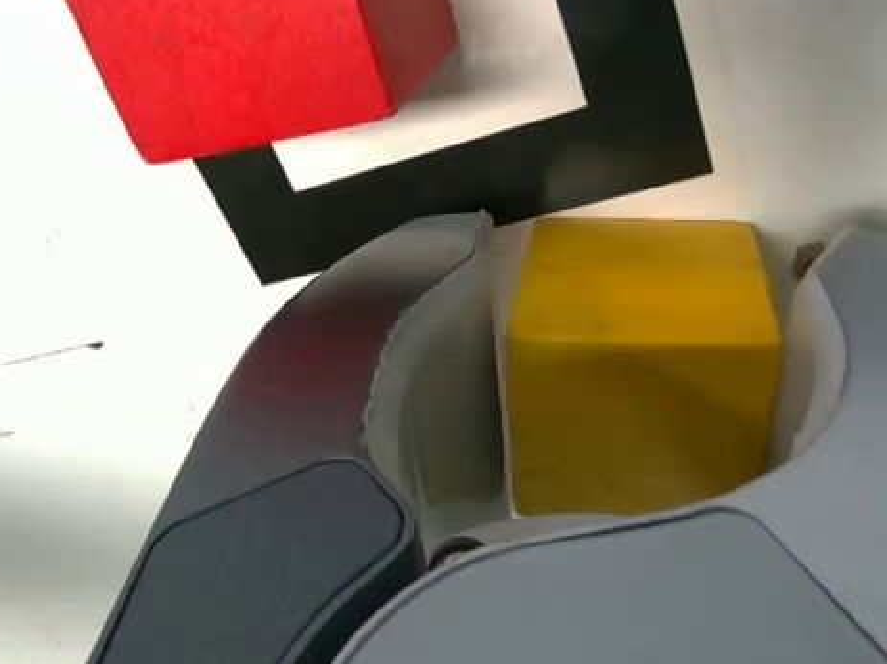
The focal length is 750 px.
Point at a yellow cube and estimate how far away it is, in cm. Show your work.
Position in the image: (640, 332)
Edges: (506, 367), (778, 367)
Span in the image = 778 - 506 = 272 px
Real span: about 4.0 cm
Distance from the camera = focal length * real span / span in the image = 750 * 4.0 / 272 = 11.0 cm
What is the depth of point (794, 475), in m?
0.064
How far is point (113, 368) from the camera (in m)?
0.187
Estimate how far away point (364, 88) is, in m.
0.095
